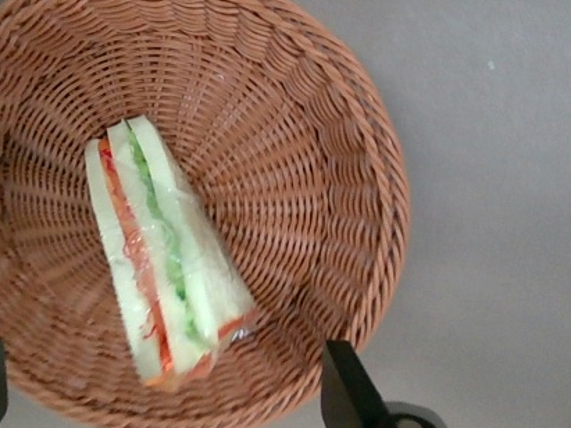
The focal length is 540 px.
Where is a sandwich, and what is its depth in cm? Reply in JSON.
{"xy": [184, 296], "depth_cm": 26.5}
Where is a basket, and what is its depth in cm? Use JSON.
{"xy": [264, 106], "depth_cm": 33.0}
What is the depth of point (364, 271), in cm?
31.4
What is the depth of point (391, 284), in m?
0.30
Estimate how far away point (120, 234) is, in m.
0.29
